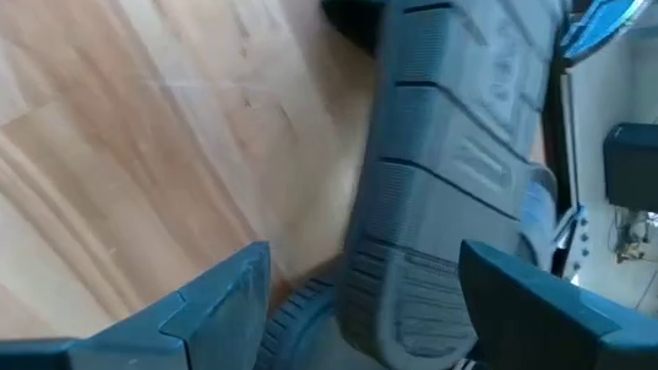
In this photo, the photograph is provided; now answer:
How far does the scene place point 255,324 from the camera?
0.089m

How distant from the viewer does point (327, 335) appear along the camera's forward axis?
0.179m

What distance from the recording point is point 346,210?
0.213 metres

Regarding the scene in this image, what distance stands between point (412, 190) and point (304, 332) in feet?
0.281

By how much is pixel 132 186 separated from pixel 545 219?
0.222m

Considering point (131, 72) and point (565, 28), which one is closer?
point (131, 72)

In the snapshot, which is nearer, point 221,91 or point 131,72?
point 131,72

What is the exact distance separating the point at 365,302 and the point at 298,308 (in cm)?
6.0

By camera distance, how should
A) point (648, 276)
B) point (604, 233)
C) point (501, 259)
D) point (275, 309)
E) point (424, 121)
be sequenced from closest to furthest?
point (501, 259), point (424, 121), point (275, 309), point (604, 233), point (648, 276)

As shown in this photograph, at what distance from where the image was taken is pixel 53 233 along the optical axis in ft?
0.431

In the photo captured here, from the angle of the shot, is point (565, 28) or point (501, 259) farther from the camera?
point (565, 28)

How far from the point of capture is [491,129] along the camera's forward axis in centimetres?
15.0

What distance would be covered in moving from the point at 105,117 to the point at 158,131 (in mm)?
18

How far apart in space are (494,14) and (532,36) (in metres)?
0.035

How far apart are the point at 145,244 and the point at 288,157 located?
0.231 feet

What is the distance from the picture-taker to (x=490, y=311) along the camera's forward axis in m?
0.088

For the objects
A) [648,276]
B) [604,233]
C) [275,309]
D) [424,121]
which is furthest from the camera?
[648,276]

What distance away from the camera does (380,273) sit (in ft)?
0.414

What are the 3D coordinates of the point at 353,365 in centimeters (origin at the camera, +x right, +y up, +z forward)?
(1.2, -8.9, 19.4)

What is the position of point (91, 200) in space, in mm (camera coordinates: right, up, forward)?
(-82, -5, 137)

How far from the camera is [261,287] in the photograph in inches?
3.67

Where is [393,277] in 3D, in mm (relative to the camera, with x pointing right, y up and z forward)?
(21, -30, 127)

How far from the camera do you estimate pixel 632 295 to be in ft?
11.514
